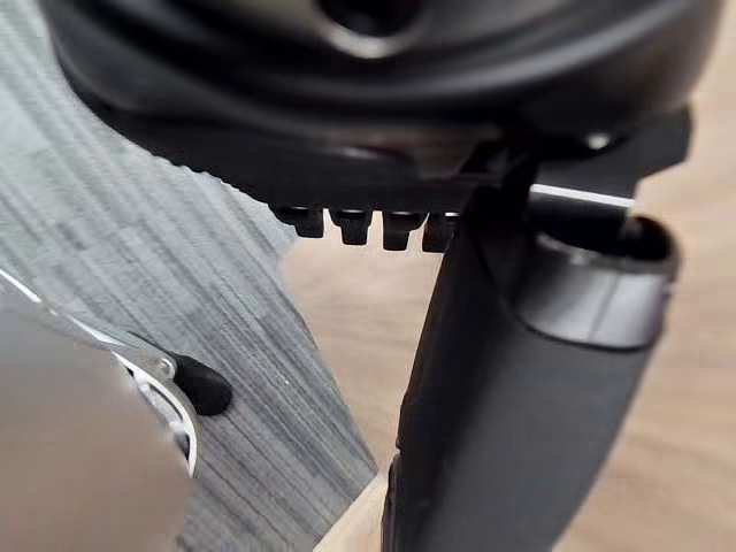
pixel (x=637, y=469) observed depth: 0.168 m
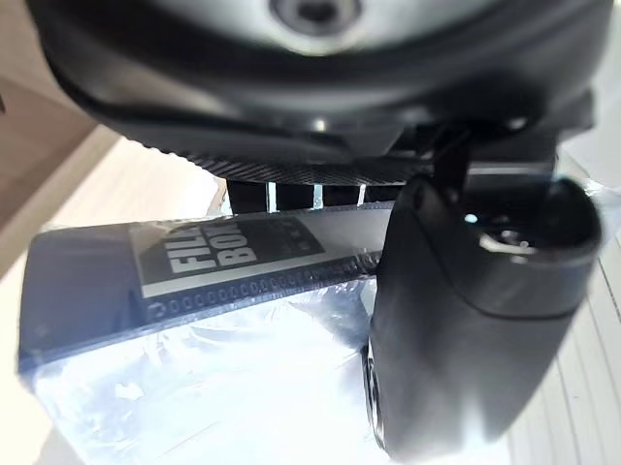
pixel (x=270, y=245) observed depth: 0.079 m
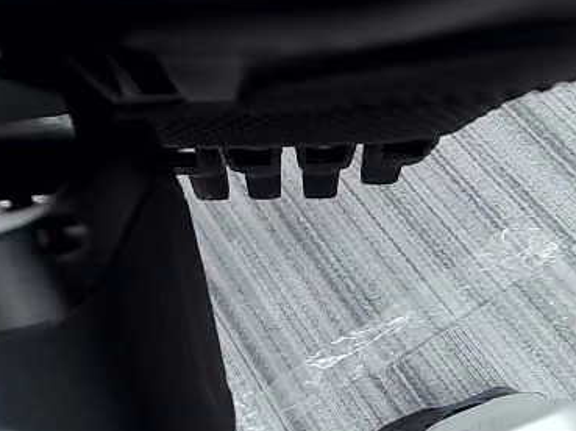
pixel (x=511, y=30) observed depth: 0.053 m
